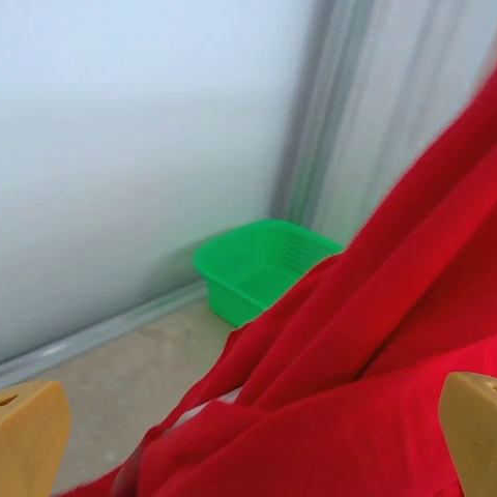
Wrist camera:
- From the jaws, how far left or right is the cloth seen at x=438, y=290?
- right by 6.0 centimeters
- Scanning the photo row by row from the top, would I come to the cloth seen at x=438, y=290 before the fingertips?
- yes
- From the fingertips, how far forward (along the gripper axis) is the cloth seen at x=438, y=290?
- 4.1 centimeters
